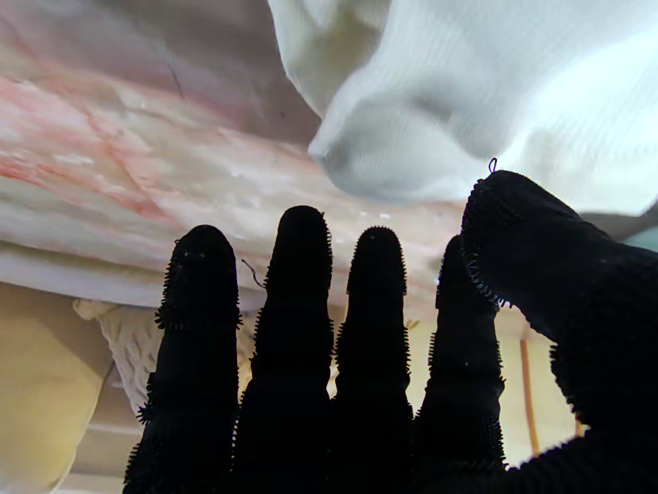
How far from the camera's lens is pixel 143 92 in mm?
124

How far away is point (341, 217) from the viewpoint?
0.631 feet

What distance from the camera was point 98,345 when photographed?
45.3 centimetres

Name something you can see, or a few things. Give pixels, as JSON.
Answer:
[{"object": "white sock", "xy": [476, 103]}]

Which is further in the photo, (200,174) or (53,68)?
(200,174)

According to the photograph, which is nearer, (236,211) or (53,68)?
(53,68)

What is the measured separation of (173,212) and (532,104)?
0.680ft

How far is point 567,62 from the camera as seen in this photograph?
0.249 feet

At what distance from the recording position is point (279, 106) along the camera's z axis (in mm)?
117

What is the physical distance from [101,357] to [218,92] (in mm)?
433

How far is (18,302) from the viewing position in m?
0.453

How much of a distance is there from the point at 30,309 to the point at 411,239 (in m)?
0.464

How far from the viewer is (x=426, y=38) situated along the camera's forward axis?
7.8cm

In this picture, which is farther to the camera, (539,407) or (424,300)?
(539,407)

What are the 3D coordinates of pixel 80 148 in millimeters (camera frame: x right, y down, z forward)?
(-109, -43, 175)

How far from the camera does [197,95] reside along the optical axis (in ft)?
0.394

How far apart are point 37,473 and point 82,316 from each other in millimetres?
167

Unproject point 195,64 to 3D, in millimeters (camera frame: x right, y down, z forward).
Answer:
(-36, -50, 107)
